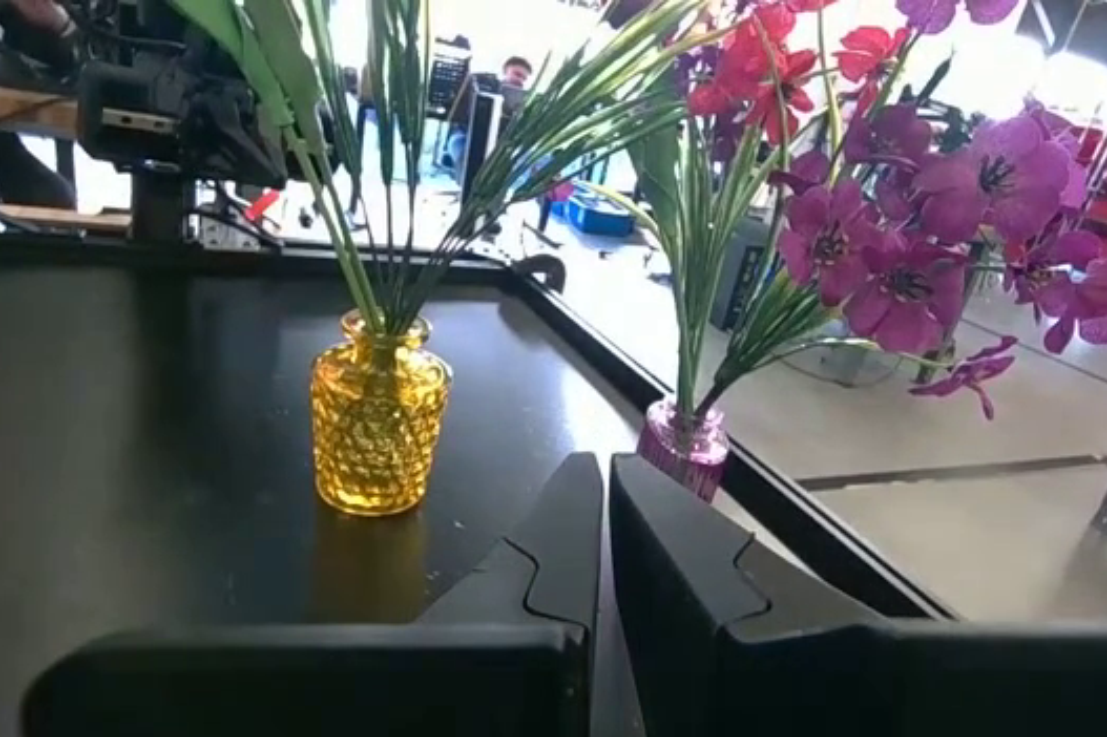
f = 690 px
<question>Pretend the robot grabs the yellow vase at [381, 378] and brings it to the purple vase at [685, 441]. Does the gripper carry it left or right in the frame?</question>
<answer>right</answer>
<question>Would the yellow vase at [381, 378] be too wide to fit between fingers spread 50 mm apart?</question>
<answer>yes</answer>
